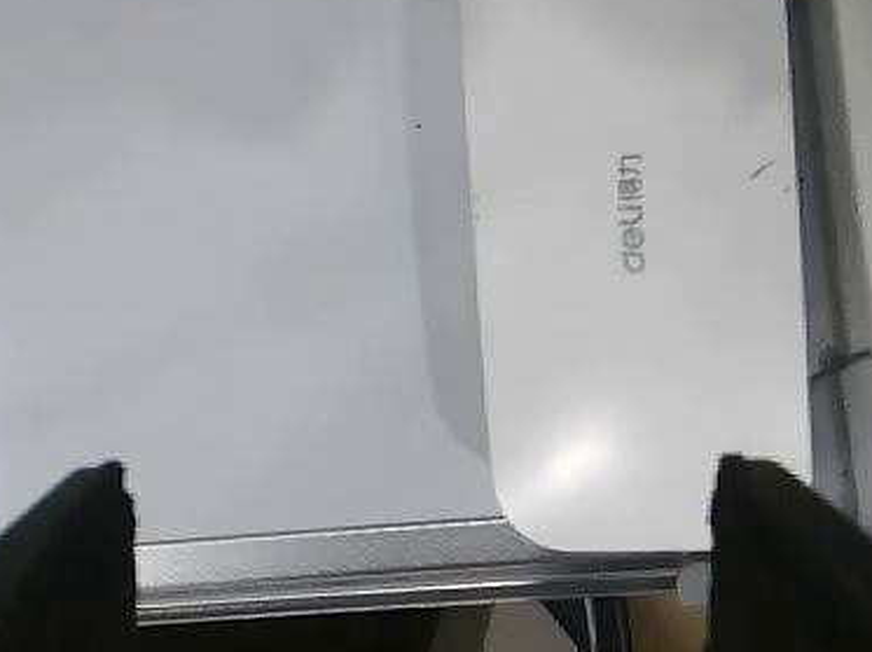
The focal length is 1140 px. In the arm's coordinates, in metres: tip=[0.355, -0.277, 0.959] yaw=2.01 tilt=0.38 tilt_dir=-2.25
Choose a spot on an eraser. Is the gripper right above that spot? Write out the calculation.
Eraser: pixel (627, 209)
Going straight down, the gripper lands at: (500, 375)
Error right in the image ≈ 0.025 m
Error up in the image ≈ 0.035 m
Image right, in the arm's axes = (cos(yaw), sin(yaw)) = (cos(2.01), sin(2.01)) = (-0.425, 0.905)
Image up, in the arm's axes = (-sin(yaw), cos(yaw)) = (-0.905, -0.425)
Move = error right * image right + error up * image up = 0.025 * (-0.425, 0.905) + 0.035 * (-0.905, -0.425) = (-0.042, 0.008) m
Target = tip + move = (0.355, -0.277) + (-0.042, 0.008) = (0.313, -0.269) m
Distance to move = sqrt((-0.042)^2 + 0.008^2) = 0.043 m
Lined up (within 0.02 m)? 0.043 >= 0.02, so no
